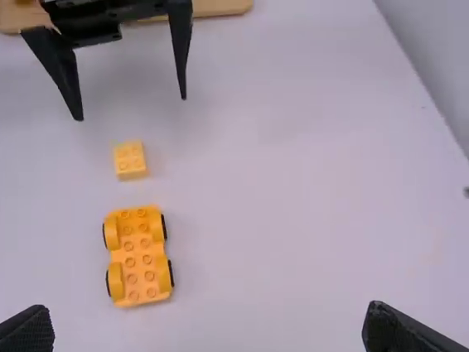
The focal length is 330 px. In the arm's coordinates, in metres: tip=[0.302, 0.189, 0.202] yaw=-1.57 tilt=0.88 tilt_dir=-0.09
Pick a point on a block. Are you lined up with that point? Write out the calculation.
Block: pixel (129, 153)
Spot straight below the gripper: (182, 339)
Gap right in the image ≈ -0.063 m
Gap up in the image ≈ 0.188 m
Image right, in the arm's axes = (cos(yaw), sin(yaw)) = (cos(-1.57), sin(-1.57)) = (0.001, -1.000)
Image up, in the arm's axes = (-sin(yaw), cos(yaw)) = (1.000, 0.001)
Move = gap right × image right + gap up × image up = -0.063 × (0.001, -1.000) + 0.188 × (1.000, 0.001) = (0.188, 0.063) m
Target = tip + move = (0.302, 0.189) + (0.188, 0.063) = (0.490, 0.252) m
Length of the move = √(0.188² + 0.063²) = 0.198 m
Lined up (within 0.02 m)? 0.198 ≥ 0.02, so no
